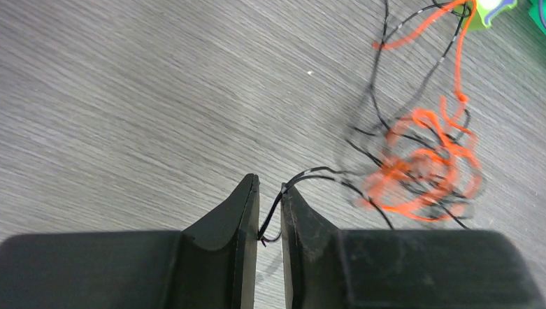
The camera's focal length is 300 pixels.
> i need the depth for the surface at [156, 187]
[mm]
196 mm
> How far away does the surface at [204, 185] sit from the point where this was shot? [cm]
20.2 cm
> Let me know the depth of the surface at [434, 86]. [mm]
217 mm
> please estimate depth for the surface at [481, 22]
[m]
0.193 m
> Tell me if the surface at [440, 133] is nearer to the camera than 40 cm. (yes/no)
yes
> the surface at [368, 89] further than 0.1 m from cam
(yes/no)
yes
